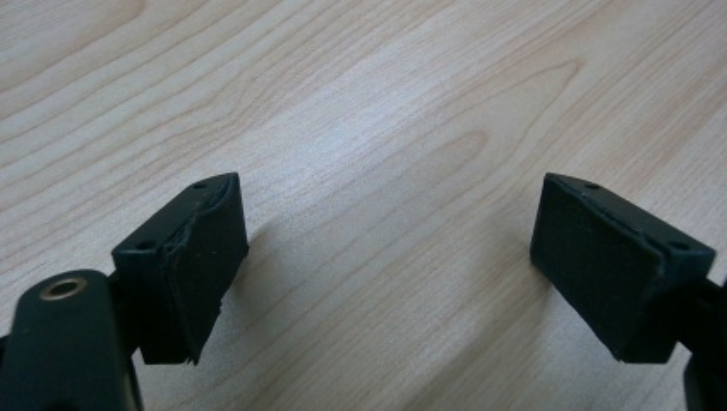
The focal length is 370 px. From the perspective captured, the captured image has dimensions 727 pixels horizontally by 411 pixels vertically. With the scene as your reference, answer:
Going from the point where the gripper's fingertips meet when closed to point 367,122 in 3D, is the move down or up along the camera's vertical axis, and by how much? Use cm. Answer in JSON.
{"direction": "up", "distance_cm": 2.9}

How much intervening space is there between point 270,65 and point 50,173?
75 mm

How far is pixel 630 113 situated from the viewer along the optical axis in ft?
0.400

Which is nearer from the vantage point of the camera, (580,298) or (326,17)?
(580,298)

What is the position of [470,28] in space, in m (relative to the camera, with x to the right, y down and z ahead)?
(0.040, -0.066, 0.137)

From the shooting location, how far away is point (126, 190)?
0.109 metres

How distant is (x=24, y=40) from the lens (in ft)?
0.437

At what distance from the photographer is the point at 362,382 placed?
89 mm

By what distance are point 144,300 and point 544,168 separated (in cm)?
10.9

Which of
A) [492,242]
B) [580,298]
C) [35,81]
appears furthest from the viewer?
[35,81]

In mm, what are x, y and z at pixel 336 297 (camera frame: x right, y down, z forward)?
(-7, 24, 97)

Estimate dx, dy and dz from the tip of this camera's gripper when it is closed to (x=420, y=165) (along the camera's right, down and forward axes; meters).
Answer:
(0.008, -0.014, 0.002)

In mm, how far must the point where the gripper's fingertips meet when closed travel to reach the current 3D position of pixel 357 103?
39

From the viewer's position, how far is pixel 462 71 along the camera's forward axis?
12.9 centimetres

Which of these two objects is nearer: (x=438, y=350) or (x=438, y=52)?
(x=438, y=350)

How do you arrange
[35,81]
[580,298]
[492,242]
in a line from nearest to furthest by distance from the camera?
[580,298], [492,242], [35,81]

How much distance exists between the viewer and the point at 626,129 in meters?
0.119

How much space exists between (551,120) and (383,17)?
0.233 feet

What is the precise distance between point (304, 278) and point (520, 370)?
0.059m

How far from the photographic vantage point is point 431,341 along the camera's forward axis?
0.305ft

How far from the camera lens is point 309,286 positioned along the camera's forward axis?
98mm

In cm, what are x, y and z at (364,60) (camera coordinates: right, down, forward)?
(0.0, -5.1, 13.0)

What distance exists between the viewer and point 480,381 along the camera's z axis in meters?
0.089

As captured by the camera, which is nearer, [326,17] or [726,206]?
[726,206]

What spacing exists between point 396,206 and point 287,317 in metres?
0.043

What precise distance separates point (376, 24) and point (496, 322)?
0.110 meters

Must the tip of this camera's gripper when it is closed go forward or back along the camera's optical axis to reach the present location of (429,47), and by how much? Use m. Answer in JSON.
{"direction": "forward", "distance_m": 0.022}
